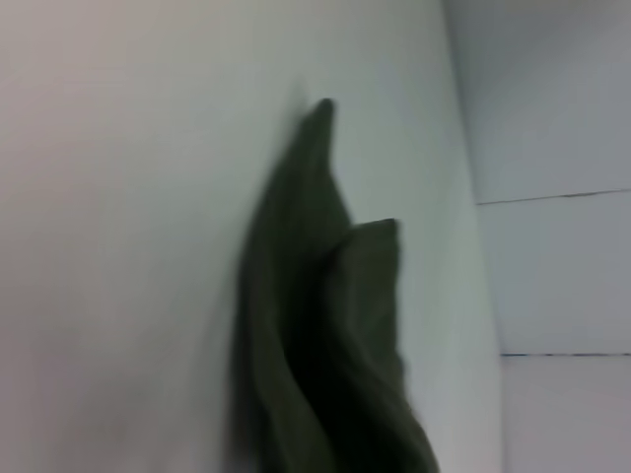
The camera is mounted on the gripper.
how far the spot at pixel (208, 195) from the spot at pixel (280, 65)
Use centimetres. Roughly is fine. Say it as you would aloud.
ten centimetres
Can you tell how much farther the camera is from the spot at pixel (385, 349) than from the spot at pixel (280, 65) in centimetres? Roughly is fine. Say it as you would aloud.
ten centimetres
Give me the range from the camera to the spot at pixel (387, 71). Use centimetres. Roughly is fine. Say it as you would aloud.
forty-nine centimetres
Which one is more distant from the lens: the spot at pixel (252, 382) or the spot at pixel (281, 240)?
the spot at pixel (281, 240)
Find out if the spot at pixel (507, 129) is farther than 200 centimetres from the camera
no
Where along the depth axis is the spot at pixel (208, 195), counting from the camera in centimetres? Roughly is fine. Say it as you would aloud.
twenty centimetres
